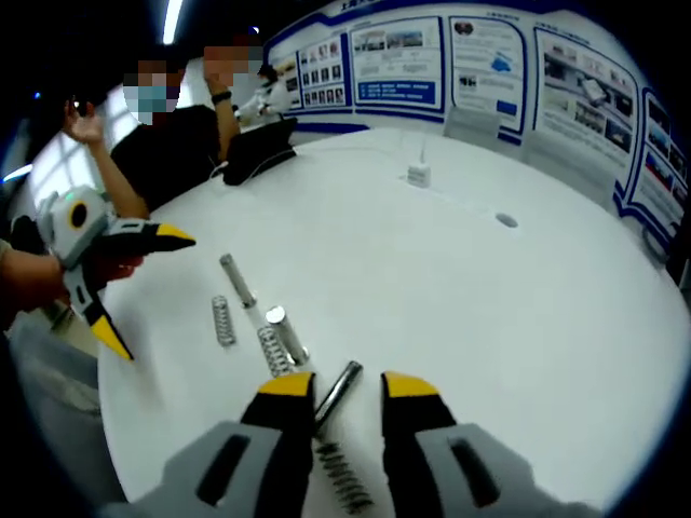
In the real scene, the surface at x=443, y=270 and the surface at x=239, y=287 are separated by 0.20 metres, point to point.
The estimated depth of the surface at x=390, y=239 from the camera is 0.26 metres.
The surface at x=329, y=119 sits 2.77 metres from the camera.
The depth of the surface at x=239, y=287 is 0.18 metres.
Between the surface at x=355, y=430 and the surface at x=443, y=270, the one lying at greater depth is the surface at x=443, y=270.
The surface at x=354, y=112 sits 2.39 metres from the camera.
